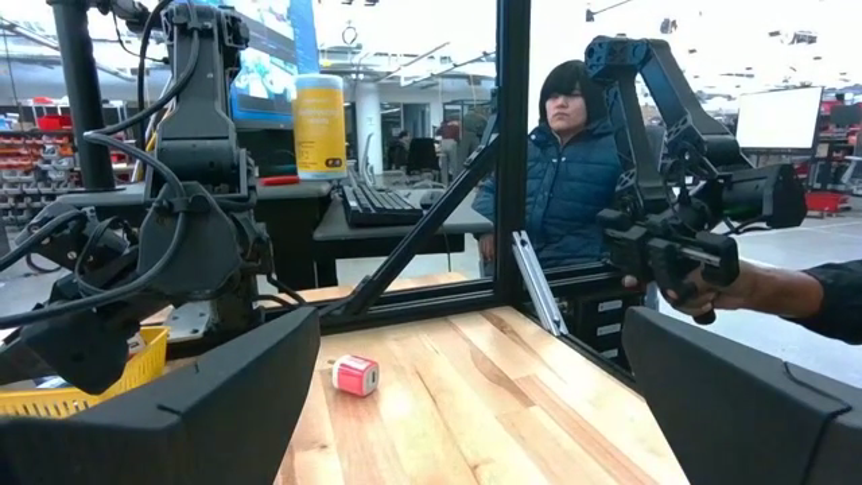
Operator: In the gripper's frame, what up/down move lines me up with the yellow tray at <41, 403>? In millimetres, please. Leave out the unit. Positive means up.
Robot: -167
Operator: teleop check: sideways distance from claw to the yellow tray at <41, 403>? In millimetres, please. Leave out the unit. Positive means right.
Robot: -308
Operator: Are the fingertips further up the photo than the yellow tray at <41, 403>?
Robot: yes
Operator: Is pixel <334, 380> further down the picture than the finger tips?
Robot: yes
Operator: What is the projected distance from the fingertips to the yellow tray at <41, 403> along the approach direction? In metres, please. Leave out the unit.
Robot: 0.168
